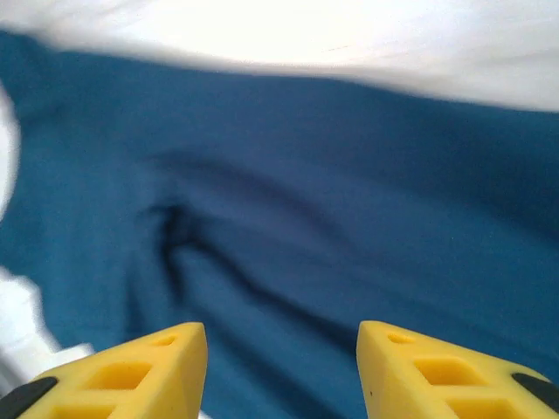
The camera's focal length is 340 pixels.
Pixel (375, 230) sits 17 cm from the camera.
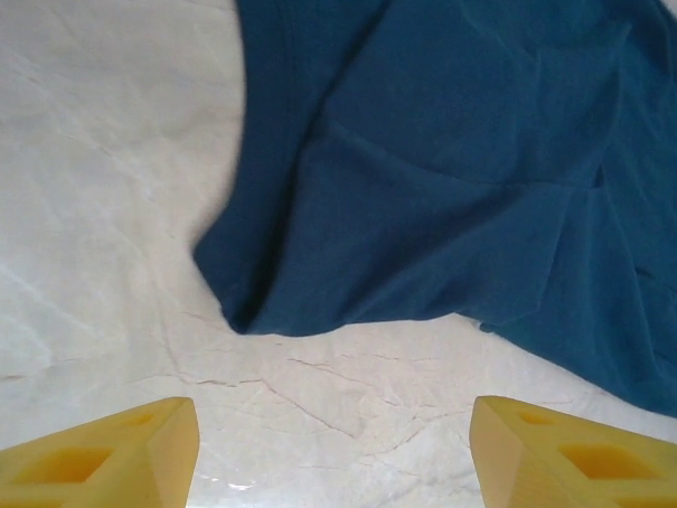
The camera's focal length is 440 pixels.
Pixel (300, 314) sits 20 cm from the camera.
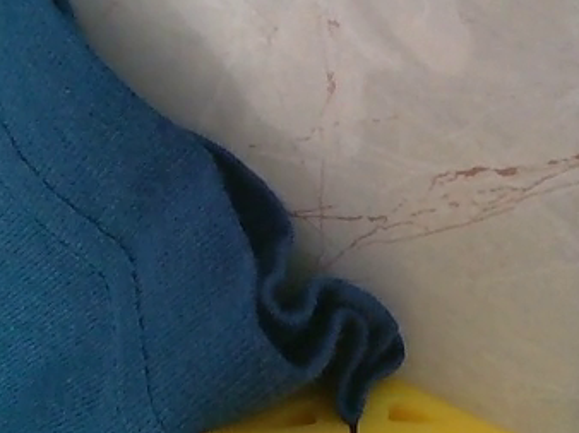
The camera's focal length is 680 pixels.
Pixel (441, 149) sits 8 cm from the camera.
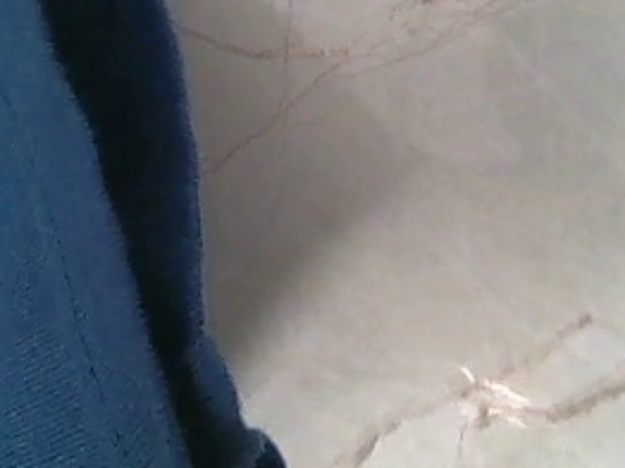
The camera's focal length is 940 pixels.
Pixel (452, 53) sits 12 cm from the camera.
